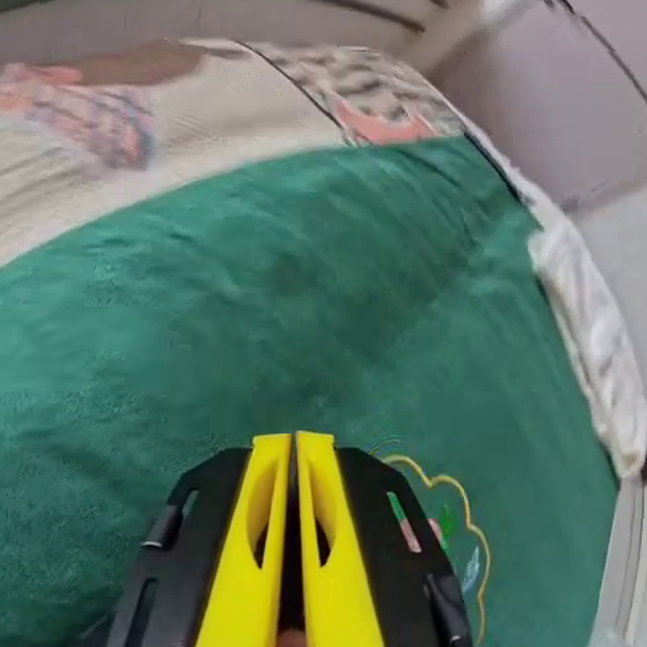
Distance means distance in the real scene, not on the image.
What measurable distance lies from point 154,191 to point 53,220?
8.9 cm

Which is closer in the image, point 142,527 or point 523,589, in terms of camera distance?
point 142,527

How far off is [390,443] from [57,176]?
37.5 centimetres

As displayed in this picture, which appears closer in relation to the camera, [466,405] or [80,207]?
[80,207]

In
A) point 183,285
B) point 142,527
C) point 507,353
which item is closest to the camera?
point 142,527

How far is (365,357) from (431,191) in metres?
0.338

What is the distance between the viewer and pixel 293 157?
1.342 feet

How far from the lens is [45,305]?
202 millimetres

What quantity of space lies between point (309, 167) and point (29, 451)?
14.74 inches

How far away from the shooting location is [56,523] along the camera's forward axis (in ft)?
0.494

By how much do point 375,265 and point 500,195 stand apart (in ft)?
1.793

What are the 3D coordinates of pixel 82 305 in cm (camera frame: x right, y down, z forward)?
(-15.3, -2.1, 21.6)

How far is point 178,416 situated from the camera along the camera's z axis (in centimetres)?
22.1

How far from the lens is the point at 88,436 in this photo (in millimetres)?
182

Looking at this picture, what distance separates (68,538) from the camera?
0.150m

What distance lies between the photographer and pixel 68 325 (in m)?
0.205

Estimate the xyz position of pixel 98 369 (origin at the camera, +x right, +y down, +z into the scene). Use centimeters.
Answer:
(-13.7, 2.0, 20.4)

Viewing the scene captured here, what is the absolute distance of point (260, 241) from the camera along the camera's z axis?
1.056ft

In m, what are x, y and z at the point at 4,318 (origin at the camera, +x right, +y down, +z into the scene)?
(-0.195, -0.019, 0.184)

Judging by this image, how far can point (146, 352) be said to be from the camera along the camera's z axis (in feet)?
0.742

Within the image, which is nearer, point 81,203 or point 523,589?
point 81,203

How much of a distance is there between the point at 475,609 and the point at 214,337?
0.378 m

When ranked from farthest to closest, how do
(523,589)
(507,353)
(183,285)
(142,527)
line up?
1. (507,353)
2. (523,589)
3. (183,285)
4. (142,527)
